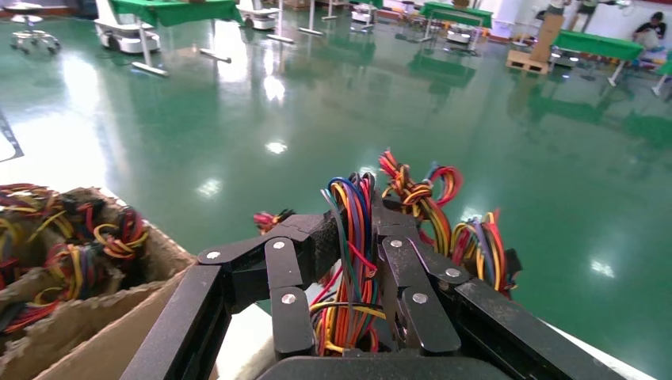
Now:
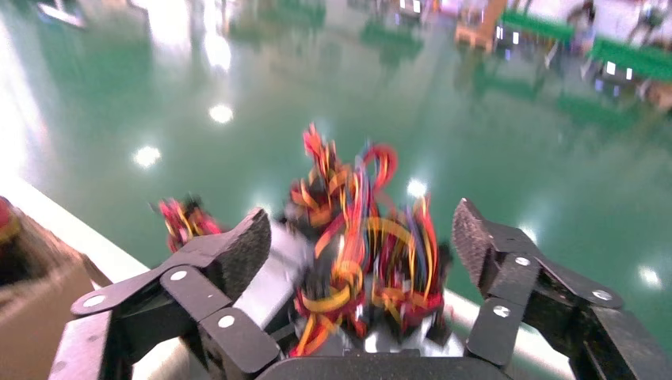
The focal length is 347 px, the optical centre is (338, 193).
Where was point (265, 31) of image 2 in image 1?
[318, 69]
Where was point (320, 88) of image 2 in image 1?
[371, 119]
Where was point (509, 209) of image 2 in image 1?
[574, 237]
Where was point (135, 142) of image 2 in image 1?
[204, 172]
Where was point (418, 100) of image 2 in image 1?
[470, 127]
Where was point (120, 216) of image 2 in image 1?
[190, 240]
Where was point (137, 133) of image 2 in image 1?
[205, 164]
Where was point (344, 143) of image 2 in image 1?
hidden
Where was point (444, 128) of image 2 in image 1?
[499, 154]
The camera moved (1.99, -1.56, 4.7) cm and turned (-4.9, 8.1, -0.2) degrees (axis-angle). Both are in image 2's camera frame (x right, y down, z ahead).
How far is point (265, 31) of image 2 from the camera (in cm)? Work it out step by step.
In image 1: (318, 69)
Lens distortion: small
Corrected for the turn = (318, 69) rotated by (4.9, -8.1, 0.2) degrees = (267, 31)
Shift in x = 267 − 265 = 2 px, too small to triangulate
Depth by eye ≈ 352.2 cm
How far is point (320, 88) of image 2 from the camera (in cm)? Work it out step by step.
In image 1: (371, 119)
Lens distortion: small
Corrected for the turn = (371, 119) rotated by (4.9, -8.1, 0.2) degrees = (322, 88)
Shift in x = 322 − 320 = 2 px, too small to triangulate
Depth by eye ≈ 281.5 cm
